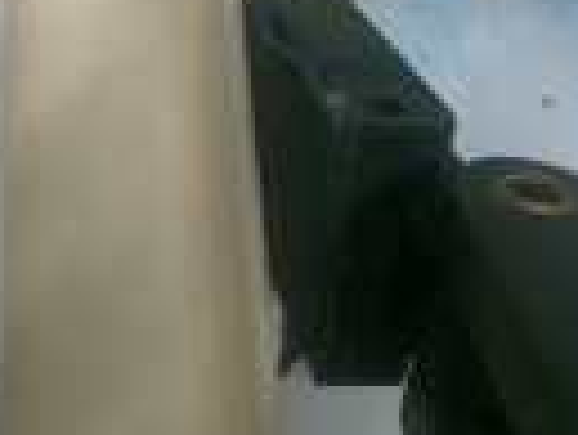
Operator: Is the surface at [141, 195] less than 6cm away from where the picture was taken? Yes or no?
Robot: no
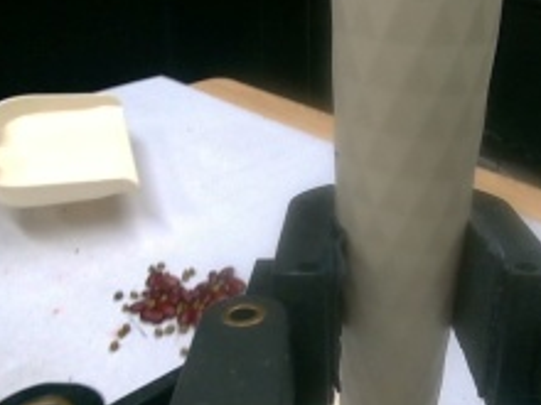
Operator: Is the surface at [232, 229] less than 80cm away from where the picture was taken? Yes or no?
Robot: yes
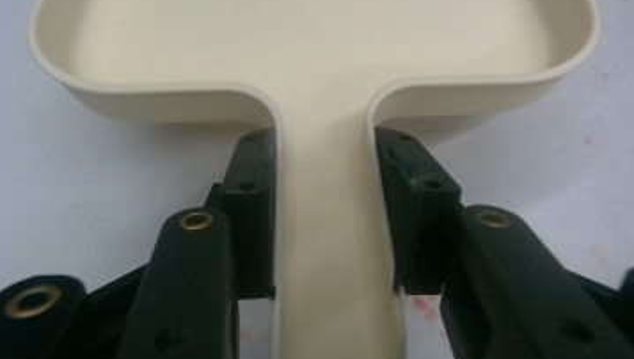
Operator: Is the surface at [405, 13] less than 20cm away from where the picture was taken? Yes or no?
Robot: yes
